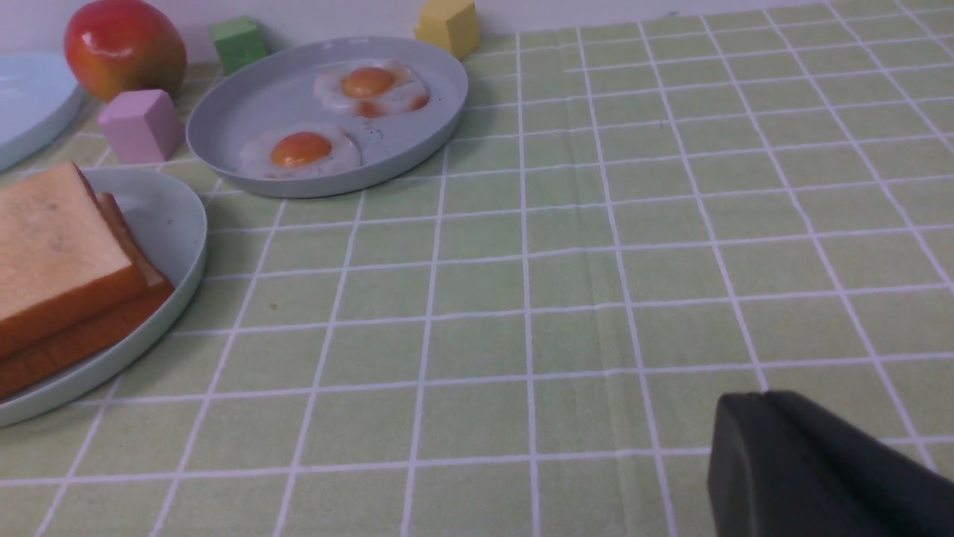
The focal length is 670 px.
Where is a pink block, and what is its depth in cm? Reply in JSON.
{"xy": [140, 124], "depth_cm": 43.2}
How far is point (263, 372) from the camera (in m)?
0.309
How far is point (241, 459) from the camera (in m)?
0.277
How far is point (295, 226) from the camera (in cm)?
38.6
